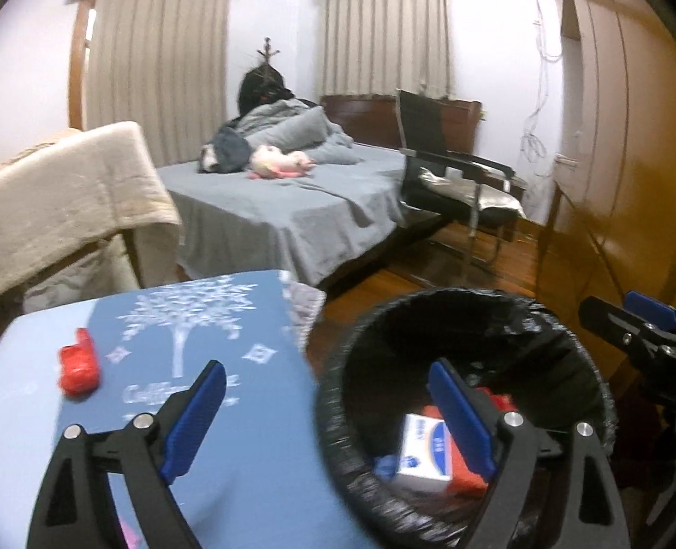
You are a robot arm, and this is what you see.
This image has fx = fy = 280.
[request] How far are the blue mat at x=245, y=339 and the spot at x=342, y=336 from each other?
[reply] 4.5 in
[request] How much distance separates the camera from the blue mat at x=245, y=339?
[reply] 12.2 in
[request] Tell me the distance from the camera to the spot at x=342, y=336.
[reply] 12.0 in
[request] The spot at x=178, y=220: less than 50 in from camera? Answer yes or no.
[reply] yes
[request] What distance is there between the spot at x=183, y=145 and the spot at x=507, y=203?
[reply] 104.7 in
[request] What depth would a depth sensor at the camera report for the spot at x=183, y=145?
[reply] 86.9 in
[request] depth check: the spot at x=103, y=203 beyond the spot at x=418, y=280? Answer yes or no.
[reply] no
